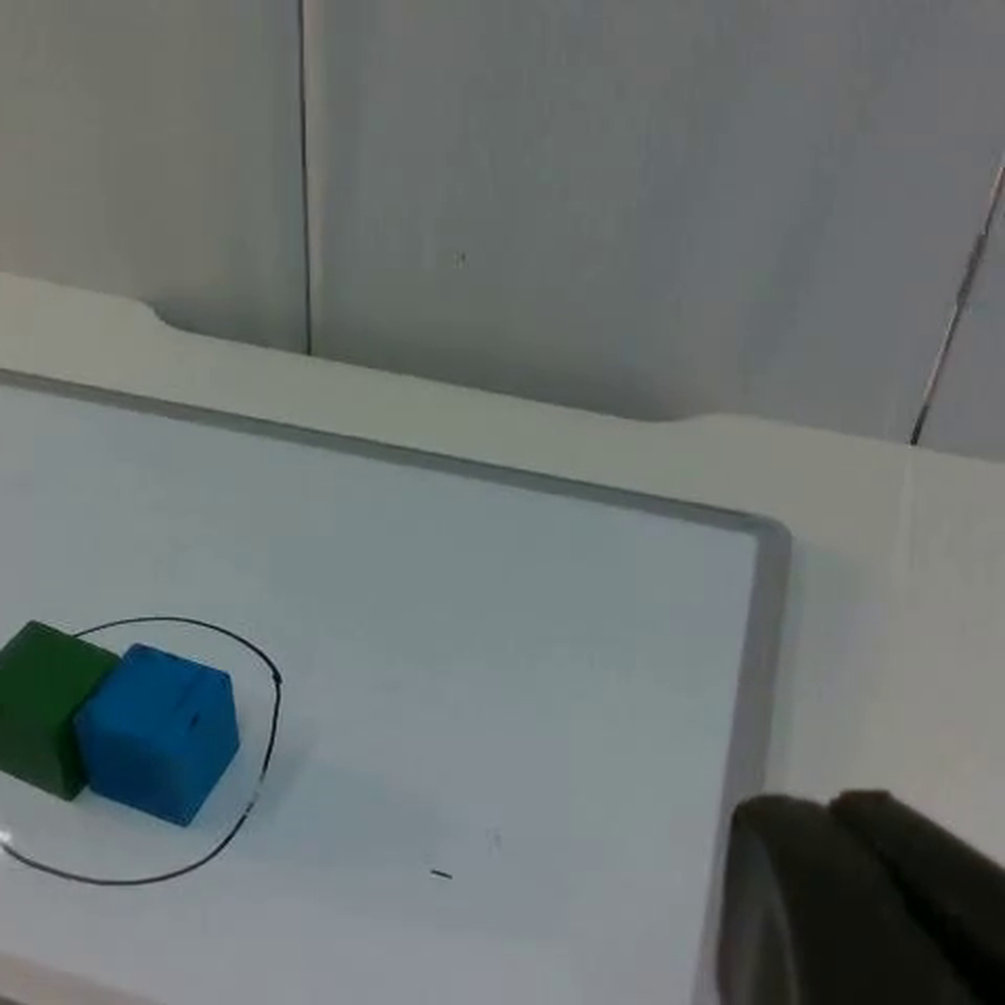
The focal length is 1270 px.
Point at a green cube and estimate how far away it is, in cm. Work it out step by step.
Pixel: (38, 706)
Opposite edges: (8, 772), (65, 633)
Size in pixels = sqrt((65 - 8)^2 + (772 - 633)^2) = 150 px
Physical size: about 6.7 cm
Depth = focal length * physical size / size in pixels = 1270 * 6.7 / 150 = 56.7 cm
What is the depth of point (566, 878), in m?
0.53
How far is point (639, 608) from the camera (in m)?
0.66
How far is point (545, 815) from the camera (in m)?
0.56
